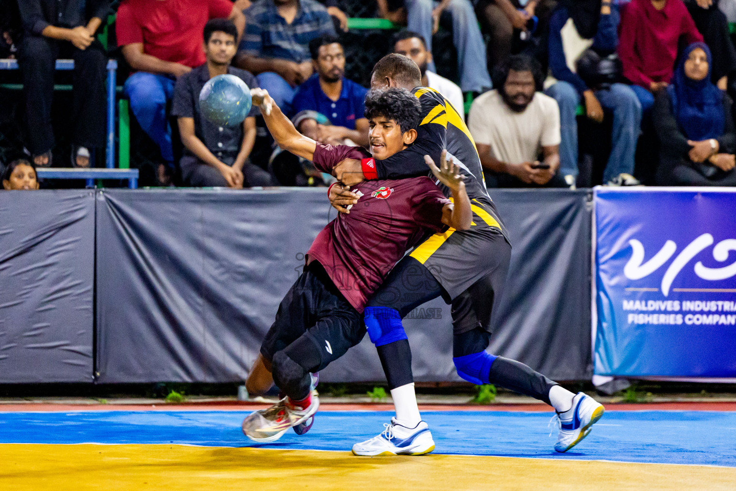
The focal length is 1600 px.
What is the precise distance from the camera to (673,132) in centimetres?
1636

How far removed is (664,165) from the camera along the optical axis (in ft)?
53.7

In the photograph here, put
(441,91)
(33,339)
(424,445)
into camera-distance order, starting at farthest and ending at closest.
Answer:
(441,91) > (33,339) > (424,445)

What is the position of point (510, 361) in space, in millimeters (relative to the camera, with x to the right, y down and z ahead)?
(705, 577, 7922)

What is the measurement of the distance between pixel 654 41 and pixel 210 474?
1164 centimetres

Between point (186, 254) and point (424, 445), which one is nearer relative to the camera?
point (424, 445)

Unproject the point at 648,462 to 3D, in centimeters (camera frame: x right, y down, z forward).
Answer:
(129, 100, 734)

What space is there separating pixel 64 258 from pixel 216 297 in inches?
47.5

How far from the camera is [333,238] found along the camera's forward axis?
810cm

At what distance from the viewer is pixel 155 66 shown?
1535 cm

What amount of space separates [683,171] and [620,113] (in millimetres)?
869

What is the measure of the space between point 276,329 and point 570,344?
5307mm

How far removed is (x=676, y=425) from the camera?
33.8 ft

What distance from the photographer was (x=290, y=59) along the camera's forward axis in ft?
53.3

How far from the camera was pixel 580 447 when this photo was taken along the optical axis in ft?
27.1

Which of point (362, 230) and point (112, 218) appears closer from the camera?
point (362, 230)

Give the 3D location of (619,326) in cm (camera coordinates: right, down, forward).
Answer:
(202, 65, 1285)

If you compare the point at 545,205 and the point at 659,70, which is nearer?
the point at 545,205

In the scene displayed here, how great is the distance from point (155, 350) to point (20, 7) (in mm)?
4679

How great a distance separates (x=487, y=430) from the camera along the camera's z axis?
959 cm

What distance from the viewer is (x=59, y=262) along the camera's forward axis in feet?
40.0

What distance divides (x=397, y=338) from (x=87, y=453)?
1553 mm

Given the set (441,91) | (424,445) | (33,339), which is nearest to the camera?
(424,445)
